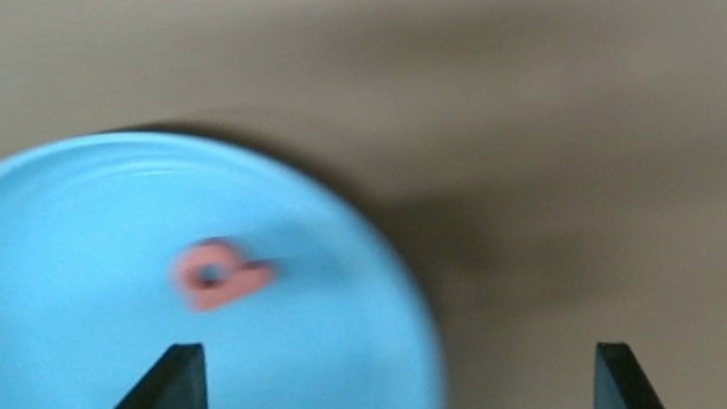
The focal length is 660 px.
whats the distance to the round mid-blue plate near 50,256 from the gripper fingers
Answer in cm.
Answer:
about 15.8 cm
